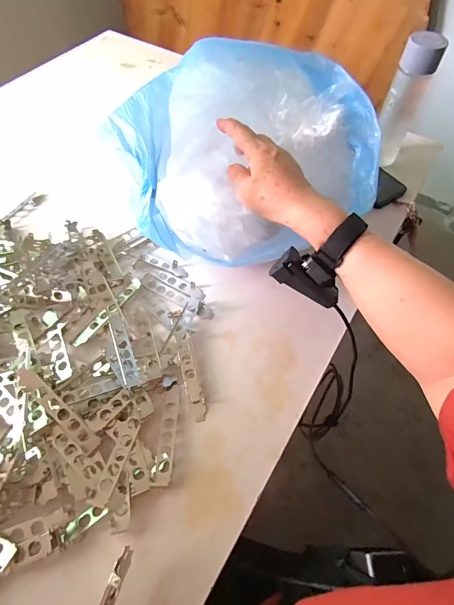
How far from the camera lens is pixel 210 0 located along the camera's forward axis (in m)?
1.238

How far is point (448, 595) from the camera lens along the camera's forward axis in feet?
0.738

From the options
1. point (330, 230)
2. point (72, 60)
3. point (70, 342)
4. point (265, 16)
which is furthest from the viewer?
point (265, 16)

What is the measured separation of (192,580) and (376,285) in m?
0.338

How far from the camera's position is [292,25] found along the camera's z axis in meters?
1.225

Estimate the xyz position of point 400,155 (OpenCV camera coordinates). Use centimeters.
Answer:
(32.8, -27.7, 66.3)

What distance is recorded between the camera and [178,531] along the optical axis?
0.358 m

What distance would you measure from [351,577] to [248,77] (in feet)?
1.949

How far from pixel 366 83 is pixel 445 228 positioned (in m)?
0.668

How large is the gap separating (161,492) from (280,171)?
1.206ft

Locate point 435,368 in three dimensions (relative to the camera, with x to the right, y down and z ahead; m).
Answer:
(0.198, 0.062, 0.333)

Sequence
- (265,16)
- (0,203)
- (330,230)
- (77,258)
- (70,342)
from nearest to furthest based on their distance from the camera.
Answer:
(330,230) < (70,342) < (77,258) < (0,203) < (265,16)

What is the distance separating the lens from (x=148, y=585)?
33.3 centimetres

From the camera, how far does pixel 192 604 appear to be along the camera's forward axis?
334 millimetres

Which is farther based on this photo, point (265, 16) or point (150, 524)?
point (265, 16)

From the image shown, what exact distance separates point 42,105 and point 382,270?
849mm

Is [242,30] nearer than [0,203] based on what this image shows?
No

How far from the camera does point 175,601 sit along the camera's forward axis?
332 millimetres

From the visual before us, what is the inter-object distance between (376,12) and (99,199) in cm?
113.3

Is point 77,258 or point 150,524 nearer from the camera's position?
point 150,524

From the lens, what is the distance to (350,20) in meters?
1.159

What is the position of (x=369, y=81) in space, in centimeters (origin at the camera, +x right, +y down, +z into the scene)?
(51.8, -80.7, 127.9)

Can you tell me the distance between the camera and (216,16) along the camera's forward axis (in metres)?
1.271
